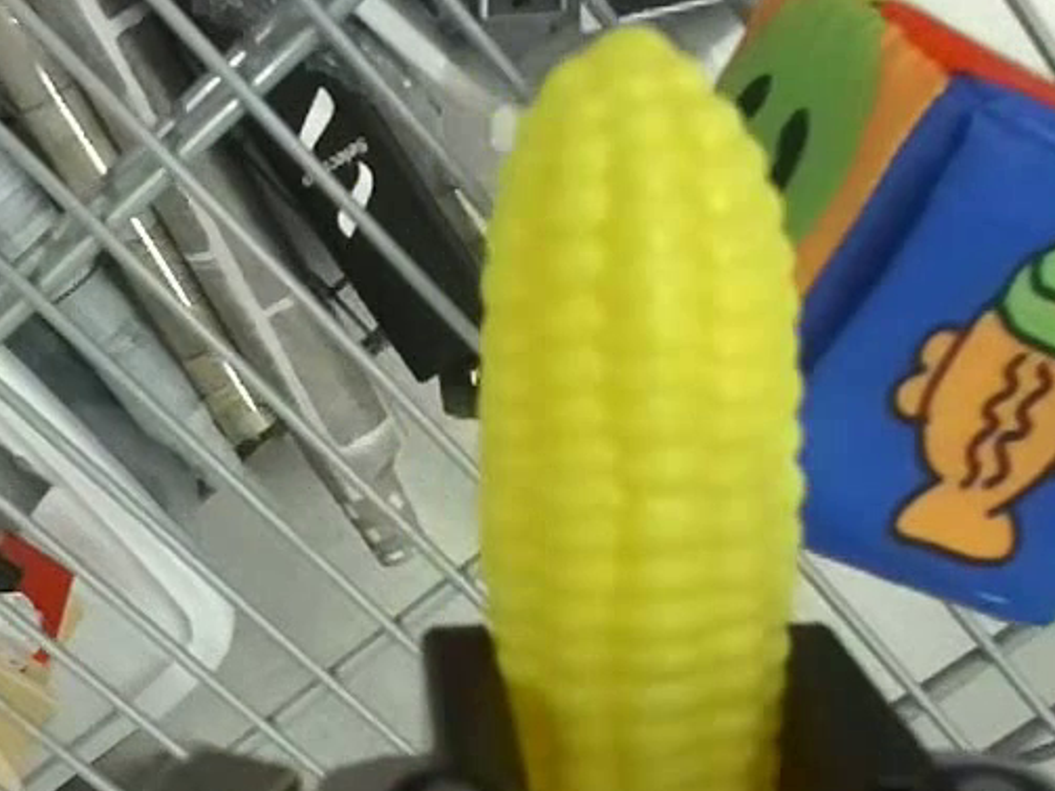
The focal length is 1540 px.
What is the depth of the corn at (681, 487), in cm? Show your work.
Real span ≈ 3.2 cm
Opposite edges: (479, 487), (800, 487)
Span in the image = 800 − 479 = 321 px
Distance = focal length × real span ÷ span in the image = 1540 × 3.2 ÷ 321 = 15.4 cm
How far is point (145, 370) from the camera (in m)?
0.89
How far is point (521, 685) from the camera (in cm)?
15.7
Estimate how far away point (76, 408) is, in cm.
85.1
